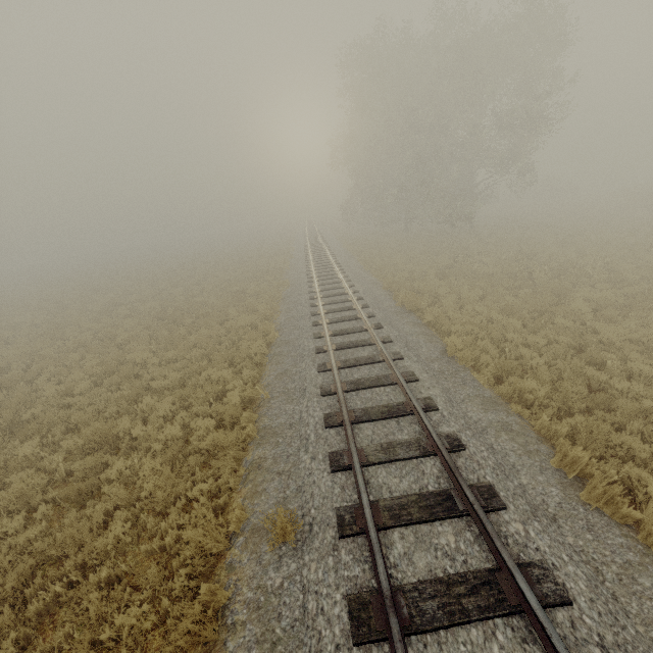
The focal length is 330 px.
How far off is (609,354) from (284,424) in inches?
331

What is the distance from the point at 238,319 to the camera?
16062mm

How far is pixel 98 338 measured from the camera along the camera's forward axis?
16406 millimetres

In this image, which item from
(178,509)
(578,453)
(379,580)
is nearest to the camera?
(379,580)

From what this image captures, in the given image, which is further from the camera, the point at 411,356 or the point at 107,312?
the point at 107,312

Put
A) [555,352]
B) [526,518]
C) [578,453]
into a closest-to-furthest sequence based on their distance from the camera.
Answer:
[526,518] < [578,453] < [555,352]

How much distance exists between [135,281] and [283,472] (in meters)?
28.8

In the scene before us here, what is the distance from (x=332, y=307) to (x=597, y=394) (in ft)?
31.5

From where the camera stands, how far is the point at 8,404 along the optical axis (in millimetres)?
9828

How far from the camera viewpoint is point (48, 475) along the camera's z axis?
296 inches

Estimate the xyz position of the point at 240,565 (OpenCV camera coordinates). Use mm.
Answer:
(-1265, 3509, 4789)

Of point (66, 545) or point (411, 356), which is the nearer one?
point (66, 545)

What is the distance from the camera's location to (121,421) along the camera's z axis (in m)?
8.34

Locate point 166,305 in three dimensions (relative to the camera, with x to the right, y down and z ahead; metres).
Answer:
(-9.72, -1.27, 19.88)

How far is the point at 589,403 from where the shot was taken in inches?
280

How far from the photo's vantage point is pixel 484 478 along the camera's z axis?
5.35 m

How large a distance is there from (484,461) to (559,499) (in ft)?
3.64

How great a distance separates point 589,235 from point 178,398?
27.7 meters

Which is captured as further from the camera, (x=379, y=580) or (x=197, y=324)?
(x=197, y=324)

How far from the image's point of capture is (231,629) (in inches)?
161

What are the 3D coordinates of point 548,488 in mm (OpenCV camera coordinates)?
(3534, 2575, 5199)

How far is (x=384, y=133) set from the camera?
91.2 ft
